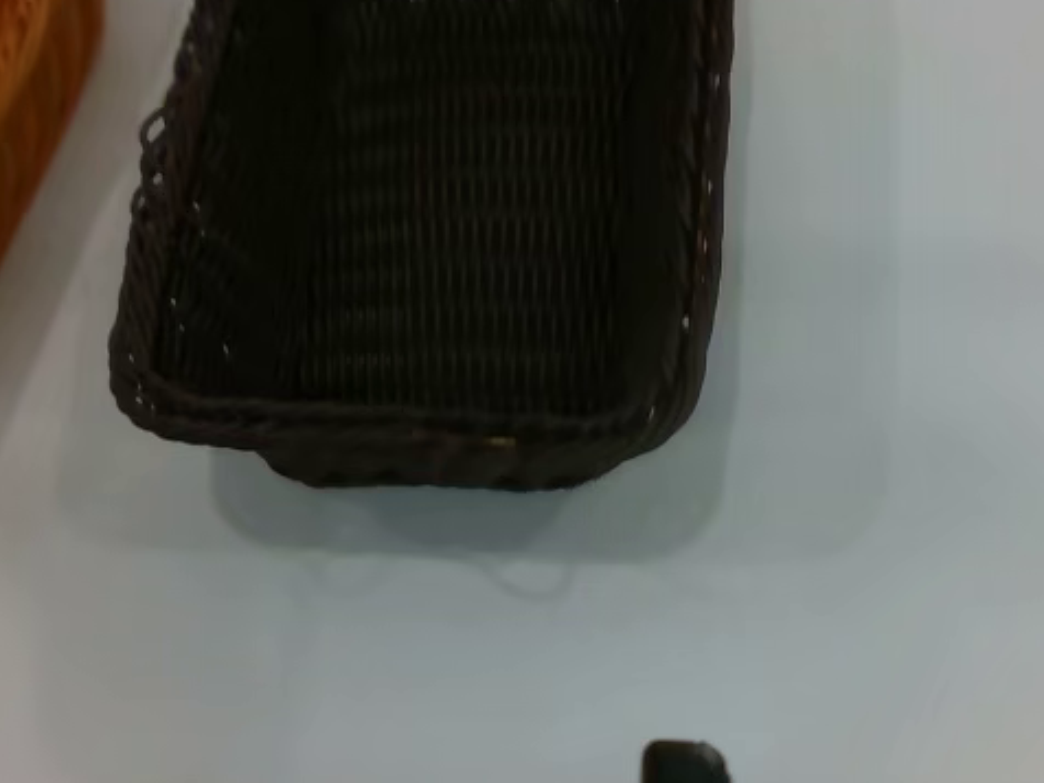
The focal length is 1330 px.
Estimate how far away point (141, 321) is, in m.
0.443
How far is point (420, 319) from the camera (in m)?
0.540
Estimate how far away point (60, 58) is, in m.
0.575
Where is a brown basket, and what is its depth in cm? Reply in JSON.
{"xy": [424, 244], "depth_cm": 55.6}
